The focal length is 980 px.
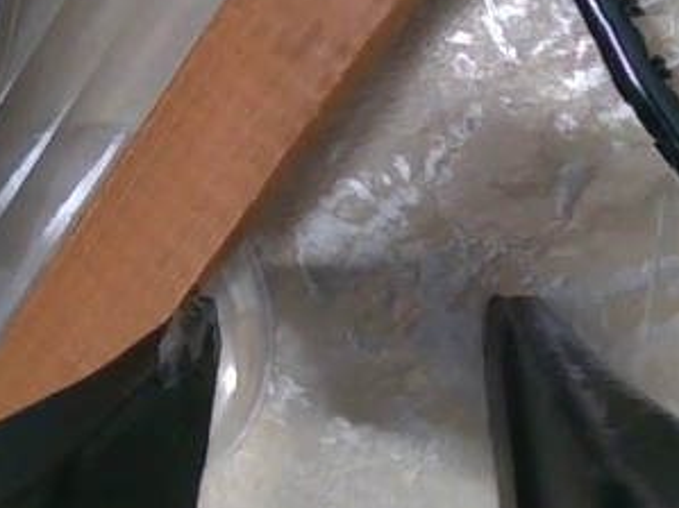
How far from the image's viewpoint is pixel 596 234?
14.2cm

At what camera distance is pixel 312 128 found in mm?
131

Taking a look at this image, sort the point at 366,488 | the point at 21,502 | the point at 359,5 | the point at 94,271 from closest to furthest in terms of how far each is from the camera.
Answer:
the point at 21,502, the point at 359,5, the point at 94,271, the point at 366,488

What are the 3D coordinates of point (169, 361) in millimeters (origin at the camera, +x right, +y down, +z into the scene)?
(-20, 12, 119)

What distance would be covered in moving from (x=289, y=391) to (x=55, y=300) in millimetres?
41

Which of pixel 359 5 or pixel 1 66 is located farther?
pixel 1 66

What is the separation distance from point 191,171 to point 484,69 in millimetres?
45

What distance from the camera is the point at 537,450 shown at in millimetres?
95

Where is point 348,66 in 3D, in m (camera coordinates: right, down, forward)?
(0.001, -0.024, 0.126)

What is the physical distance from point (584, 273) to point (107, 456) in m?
0.079

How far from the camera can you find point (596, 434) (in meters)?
0.094

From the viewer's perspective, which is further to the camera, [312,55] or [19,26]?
[19,26]

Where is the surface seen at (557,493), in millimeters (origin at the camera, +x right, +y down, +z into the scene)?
(19, 20, 84)

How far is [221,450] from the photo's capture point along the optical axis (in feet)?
0.397

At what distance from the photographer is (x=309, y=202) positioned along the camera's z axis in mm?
156

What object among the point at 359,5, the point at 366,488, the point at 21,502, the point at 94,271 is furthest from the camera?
the point at 366,488

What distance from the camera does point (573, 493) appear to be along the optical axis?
0.269 ft

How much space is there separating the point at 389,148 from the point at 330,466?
5.5 centimetres

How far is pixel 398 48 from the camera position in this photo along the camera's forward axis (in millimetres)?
145

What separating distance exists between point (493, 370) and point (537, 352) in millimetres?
18

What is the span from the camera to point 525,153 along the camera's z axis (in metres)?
0.143

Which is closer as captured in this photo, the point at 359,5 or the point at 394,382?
the point at 359,5

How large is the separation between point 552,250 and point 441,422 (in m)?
0.034
